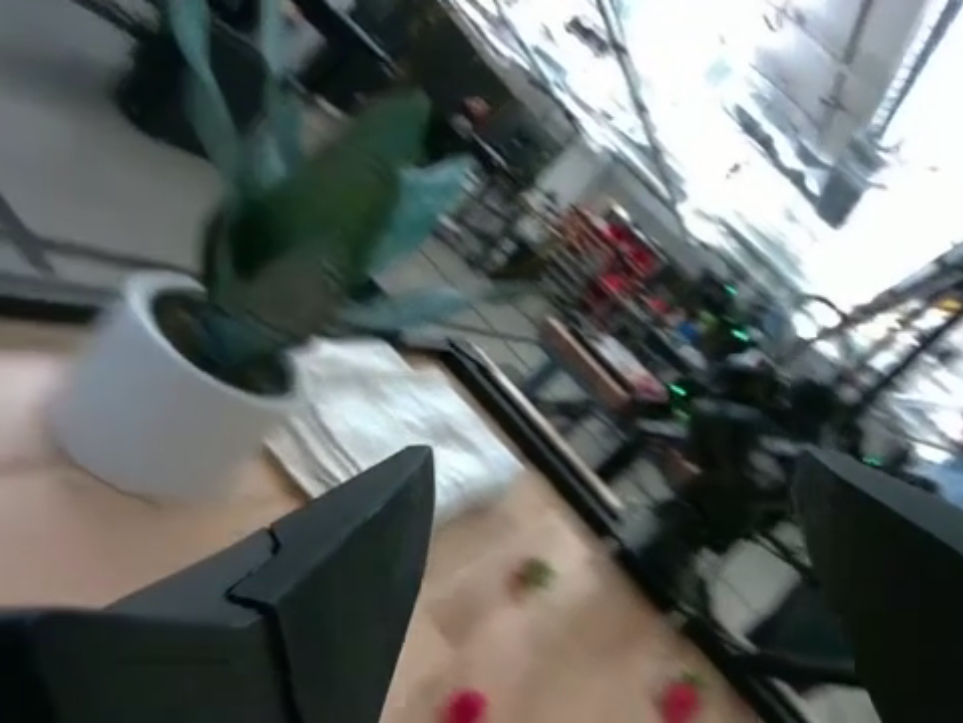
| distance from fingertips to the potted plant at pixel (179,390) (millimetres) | 263 |
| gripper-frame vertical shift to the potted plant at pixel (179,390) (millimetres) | down: 55 |
